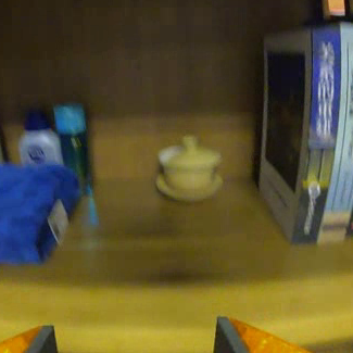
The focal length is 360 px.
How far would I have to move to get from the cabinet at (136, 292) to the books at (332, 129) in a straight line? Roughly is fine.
253 mm.
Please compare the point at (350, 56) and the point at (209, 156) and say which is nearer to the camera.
The point at (350, 56).
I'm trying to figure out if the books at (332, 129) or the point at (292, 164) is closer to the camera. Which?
The books at (332, 129).
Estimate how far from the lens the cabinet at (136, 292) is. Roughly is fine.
304 mm.
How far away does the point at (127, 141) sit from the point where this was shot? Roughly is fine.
540 mm.
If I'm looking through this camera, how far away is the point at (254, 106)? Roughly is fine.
525 mm.
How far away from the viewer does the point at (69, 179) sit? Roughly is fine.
440 mm.
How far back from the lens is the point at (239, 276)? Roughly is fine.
326 mm.
